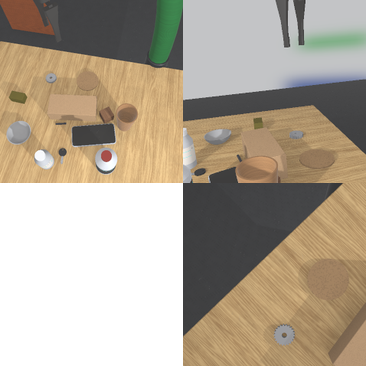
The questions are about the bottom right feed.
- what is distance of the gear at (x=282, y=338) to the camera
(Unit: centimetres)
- Around 37 centimetres.
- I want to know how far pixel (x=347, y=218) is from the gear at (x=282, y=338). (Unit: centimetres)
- Around 28 centimetres.
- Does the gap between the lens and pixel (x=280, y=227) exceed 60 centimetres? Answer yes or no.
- Yes.
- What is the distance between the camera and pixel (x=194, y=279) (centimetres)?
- Around 135 centimetres.
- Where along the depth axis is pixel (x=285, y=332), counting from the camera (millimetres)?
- Around 367 millimetres.
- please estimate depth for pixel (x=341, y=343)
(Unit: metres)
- Around 0.33 metres.
